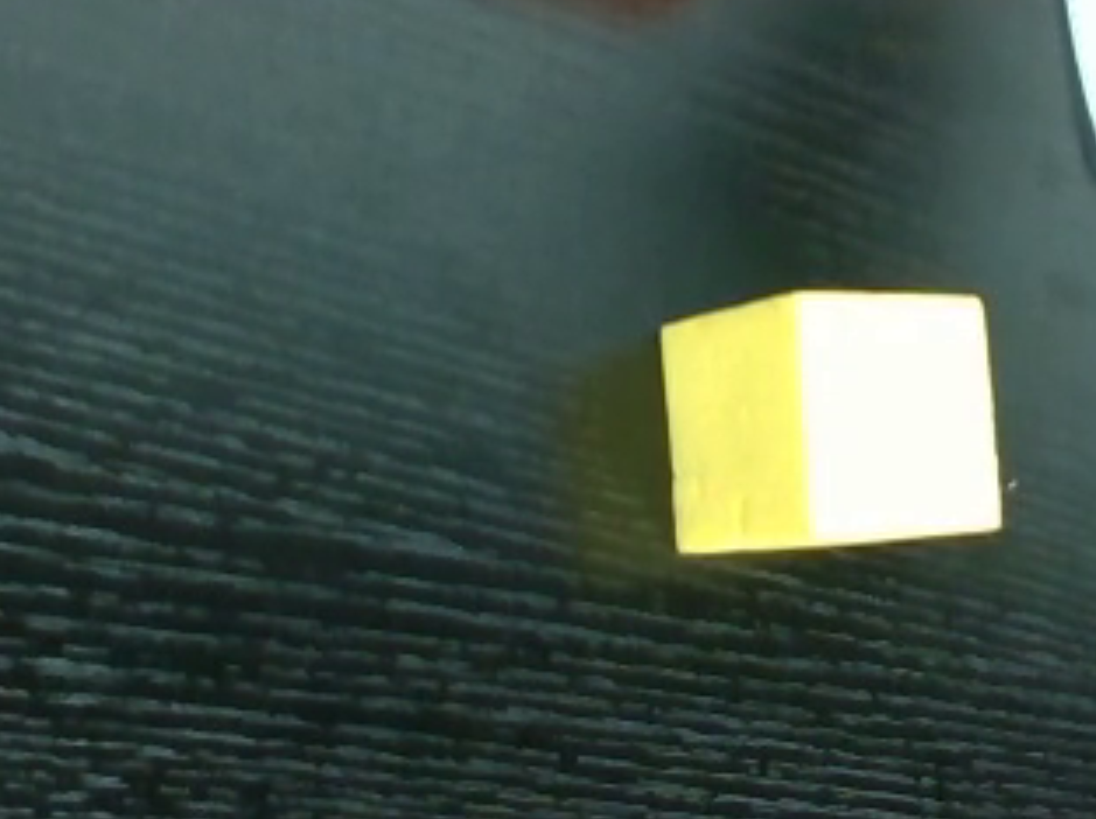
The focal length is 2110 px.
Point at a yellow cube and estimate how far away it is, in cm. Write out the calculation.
Pixel: (824, 411)
Edge pixels: (671, 430), (992, 405)
Size in pixels = √((992 − 671)² + (430 − 405)²) = 322 px
True size ≈ 5.1 cm
Distance = focal length × true size / size in pixels = 2110 × 5.1 / 322 = 33.4 cm
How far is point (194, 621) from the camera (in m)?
0.295
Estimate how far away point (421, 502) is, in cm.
31.6
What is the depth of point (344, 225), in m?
0.316
